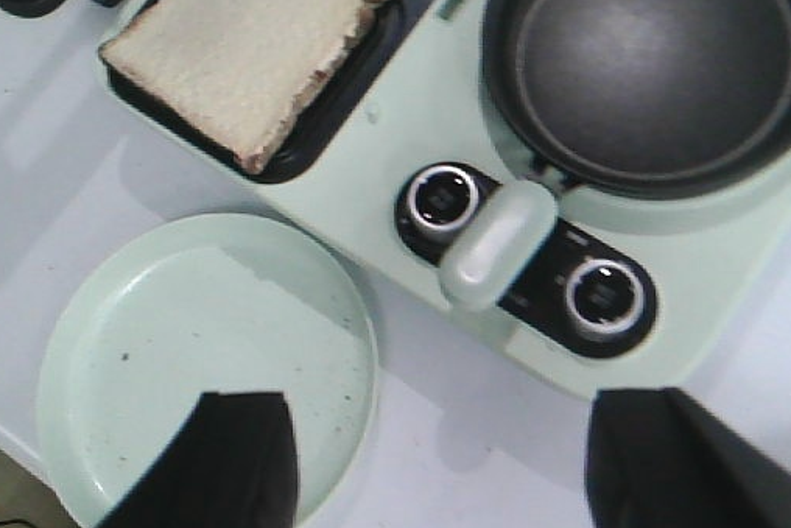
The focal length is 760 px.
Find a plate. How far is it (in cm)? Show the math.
Location: (226, 304)
Edges: (41, 374), (377, 367)
Apparent size = sqrt((377 - 41)^2 + (374 - 367)^2) = 336 px
Real size ≈ 18.3 cm
Distance = focal length * real size / apparent size = 760 * 18.3 / 336 = 41.4 cm
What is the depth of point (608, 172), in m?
0.352
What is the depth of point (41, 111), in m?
0.480
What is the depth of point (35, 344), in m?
0.442
